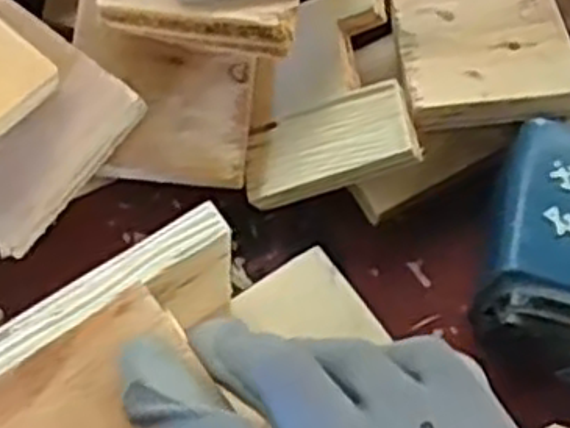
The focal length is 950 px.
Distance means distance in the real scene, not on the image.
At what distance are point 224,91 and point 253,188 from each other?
47 mm

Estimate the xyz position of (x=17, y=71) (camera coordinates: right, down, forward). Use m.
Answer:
(-0.111, -0.060, 0.394)

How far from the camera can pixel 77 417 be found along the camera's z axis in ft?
1.036

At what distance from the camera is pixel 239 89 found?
0.435 metres

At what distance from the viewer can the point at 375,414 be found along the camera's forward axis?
28.7cm

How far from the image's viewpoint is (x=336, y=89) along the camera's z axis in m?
0.445

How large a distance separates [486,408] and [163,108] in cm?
20.8

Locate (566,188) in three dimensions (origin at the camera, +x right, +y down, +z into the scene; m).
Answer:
(0.121, -0.011, 0.406)

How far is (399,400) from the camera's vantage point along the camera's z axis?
294 millimetres

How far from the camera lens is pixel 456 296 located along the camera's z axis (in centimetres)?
44.5

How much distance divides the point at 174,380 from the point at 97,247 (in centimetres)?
15.5

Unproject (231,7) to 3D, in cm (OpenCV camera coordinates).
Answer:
(-2.3, -9.1, 41.2)

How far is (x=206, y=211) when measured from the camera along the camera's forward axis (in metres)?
0.357

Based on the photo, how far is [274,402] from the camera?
289 millimetres

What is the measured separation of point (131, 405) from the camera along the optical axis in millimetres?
306
